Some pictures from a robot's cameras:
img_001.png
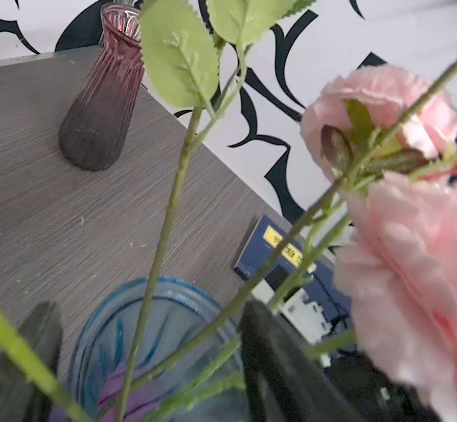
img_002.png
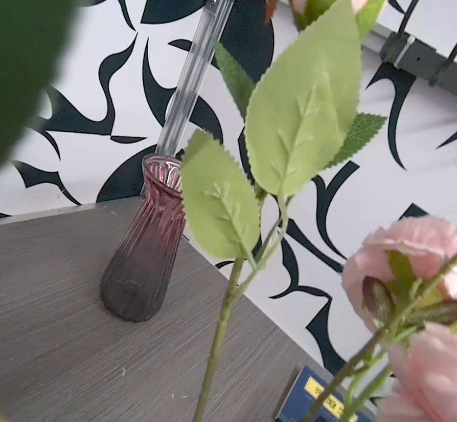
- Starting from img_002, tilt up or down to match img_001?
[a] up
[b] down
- b
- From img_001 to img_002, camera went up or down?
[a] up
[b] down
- a
